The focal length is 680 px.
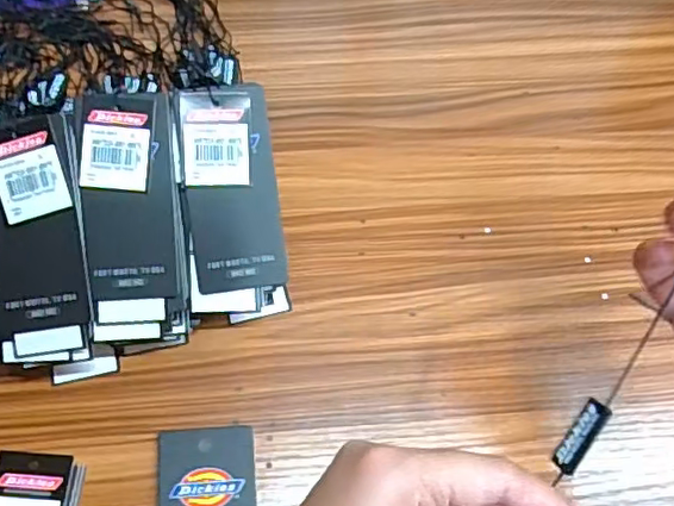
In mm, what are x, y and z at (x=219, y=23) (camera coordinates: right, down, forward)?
(-83, -161, 477)

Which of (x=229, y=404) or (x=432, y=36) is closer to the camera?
(x=229, y=404)

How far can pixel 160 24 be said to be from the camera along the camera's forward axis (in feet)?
1.554

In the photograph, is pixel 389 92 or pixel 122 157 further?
pixel 389 92

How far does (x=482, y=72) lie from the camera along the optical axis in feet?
1.568

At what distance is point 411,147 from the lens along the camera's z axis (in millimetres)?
447

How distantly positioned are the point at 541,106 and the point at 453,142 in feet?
0.231

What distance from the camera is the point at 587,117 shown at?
47.1 centimetres

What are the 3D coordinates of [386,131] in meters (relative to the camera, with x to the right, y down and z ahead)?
(0.032, -0.080, 0.450)

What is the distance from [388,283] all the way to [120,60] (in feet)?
0.780

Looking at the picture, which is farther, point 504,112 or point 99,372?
point 504,112

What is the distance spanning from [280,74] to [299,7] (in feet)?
0.203

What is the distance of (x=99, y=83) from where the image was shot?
442 mm

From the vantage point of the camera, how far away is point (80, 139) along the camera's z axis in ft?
1.143

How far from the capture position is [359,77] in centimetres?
46.4

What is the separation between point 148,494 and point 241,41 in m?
0.300

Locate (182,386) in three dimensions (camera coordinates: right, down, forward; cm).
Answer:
(-8.5, 7.4, 36.9)

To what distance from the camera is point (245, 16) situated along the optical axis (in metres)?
0.481

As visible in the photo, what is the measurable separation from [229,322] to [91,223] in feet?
0.306

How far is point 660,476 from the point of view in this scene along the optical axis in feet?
1.204

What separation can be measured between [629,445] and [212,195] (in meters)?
0.262
